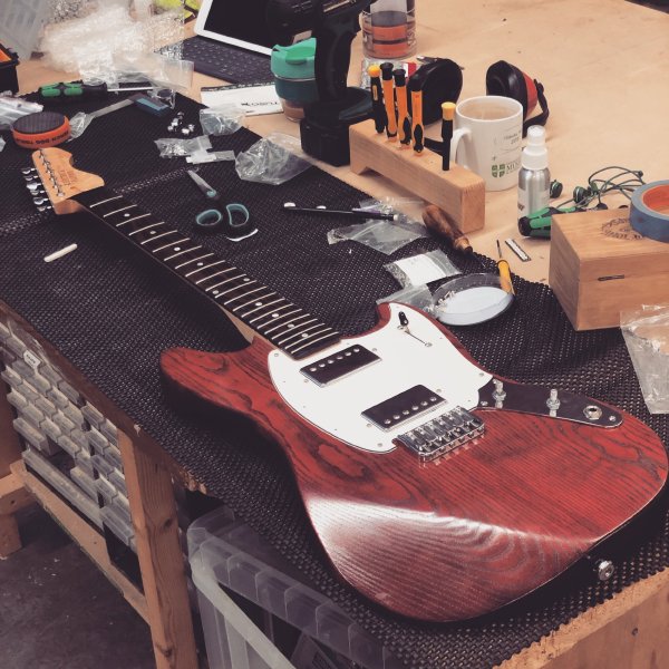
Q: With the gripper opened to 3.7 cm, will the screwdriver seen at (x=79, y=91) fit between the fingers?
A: yes
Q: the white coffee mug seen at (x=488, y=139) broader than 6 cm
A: yes
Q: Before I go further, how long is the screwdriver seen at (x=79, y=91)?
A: Roughly 16 cm.
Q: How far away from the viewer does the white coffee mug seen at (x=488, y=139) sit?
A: Close to 197 cm.
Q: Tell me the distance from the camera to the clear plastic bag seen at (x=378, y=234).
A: Around 193 cm.
